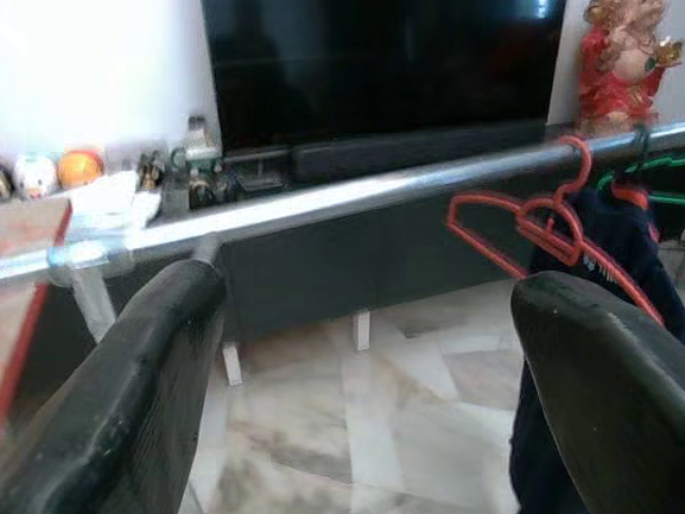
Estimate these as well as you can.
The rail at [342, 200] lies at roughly 34.6 centimeters from the camera.
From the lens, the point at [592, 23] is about 142.5 centimeters away.
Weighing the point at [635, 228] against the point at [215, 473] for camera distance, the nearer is the point at [635, 228].
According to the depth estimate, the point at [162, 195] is 102.3 centimeters from the camera.
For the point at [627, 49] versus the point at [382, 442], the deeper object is the point at [627, 49].
